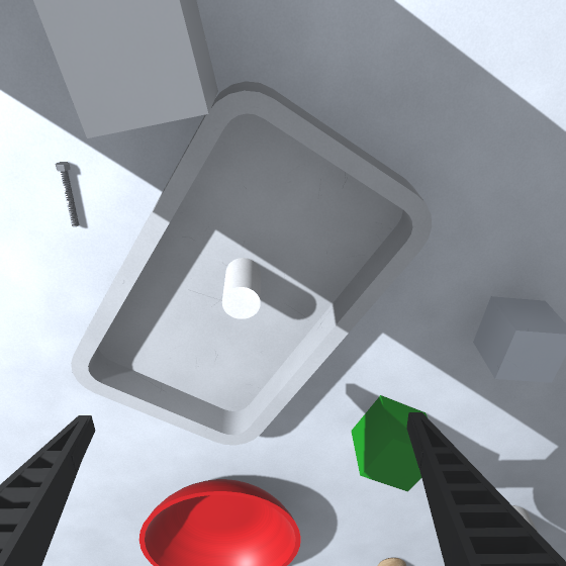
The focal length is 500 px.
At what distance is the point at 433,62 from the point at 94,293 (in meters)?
0.169

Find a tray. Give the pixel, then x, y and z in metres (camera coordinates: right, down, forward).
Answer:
(272, 223), at (-0.004, -0.025, 0.207)

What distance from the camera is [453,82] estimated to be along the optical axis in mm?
184

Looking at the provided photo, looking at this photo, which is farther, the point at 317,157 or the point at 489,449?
the point at 489,449

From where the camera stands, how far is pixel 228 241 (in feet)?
0.690

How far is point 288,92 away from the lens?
18.4cm

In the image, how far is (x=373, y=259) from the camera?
0.700ft

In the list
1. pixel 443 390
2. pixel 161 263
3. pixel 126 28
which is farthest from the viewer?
pixel 443 390

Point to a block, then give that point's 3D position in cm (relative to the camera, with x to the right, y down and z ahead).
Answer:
(130, 61), at (-4.3, -6.3, 14.1)

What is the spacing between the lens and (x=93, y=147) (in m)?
0.191

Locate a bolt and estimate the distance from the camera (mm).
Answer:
(68, 191), 196 mm

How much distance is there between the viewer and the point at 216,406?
0.258 m

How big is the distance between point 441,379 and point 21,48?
234 mm

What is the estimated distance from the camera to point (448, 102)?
0.615 feet

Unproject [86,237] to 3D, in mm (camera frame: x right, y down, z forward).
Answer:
(-83, -19, 210)

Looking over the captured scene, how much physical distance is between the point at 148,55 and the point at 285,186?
2.94 inches

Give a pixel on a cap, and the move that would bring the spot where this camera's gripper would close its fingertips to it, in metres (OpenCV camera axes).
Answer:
[242, 288], offset (-0.007, -0.038, 0.051)

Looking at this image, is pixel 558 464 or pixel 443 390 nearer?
pixel 443 390

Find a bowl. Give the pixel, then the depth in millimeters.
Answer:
(220, 528), 310 millimeters

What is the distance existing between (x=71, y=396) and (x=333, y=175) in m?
0.174

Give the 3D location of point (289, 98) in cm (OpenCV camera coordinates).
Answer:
(0.2, -6.9, 18.5)

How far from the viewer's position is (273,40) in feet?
0.573
